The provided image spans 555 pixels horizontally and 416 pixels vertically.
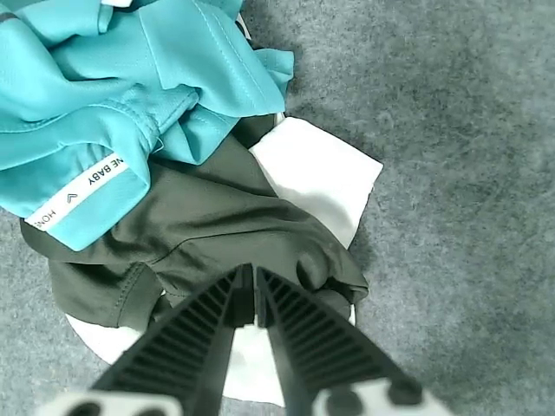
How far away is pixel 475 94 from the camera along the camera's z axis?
24.0 cm

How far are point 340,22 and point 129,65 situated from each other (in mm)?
140

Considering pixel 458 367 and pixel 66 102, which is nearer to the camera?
pixel 66 102

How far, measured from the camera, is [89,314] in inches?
8.96

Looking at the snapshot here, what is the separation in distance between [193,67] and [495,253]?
21.0cm

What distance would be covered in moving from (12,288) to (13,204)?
0.14 metres

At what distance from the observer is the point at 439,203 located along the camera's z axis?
248 mm

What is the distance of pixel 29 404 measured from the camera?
11.69 inches

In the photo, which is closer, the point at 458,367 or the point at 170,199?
the point at 170,199

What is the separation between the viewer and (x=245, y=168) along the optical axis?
22.1cm

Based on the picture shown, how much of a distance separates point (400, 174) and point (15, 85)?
0.691ft

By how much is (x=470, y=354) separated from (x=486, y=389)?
26 millimetres

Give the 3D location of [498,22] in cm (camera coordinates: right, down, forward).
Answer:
(13.3, -11.2, 23.5)

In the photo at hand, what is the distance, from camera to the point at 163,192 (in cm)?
20.6

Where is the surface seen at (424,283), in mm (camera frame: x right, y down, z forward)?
(96, 48, 254)

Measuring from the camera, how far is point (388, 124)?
24.7 cm

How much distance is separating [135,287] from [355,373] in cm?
17.3

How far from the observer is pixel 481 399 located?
0.842 ft

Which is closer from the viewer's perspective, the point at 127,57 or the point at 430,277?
the point at 127,57

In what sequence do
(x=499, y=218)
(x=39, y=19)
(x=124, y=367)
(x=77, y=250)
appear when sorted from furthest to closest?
(x=499, y=218)
(x=77, y=250)
(x=39, y=19)
(x=124, y=367)

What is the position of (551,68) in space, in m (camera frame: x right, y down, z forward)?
(0.165, -0.084, 0.234)

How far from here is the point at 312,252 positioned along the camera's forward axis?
200 mm

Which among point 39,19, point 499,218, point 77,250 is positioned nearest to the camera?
point 39,19
